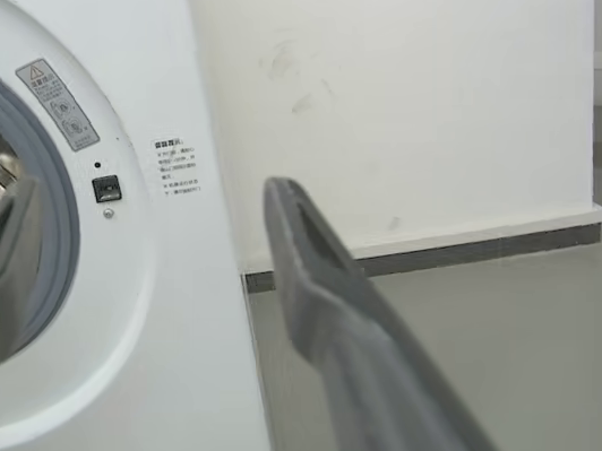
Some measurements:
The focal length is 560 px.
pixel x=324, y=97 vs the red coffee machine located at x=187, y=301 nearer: no red coffee machine in view
sensor-to-pixel x=122, y=270 distance: 0.486 metres
estimated depth of the washing machine located at x=125, y=45: 0.389 metres
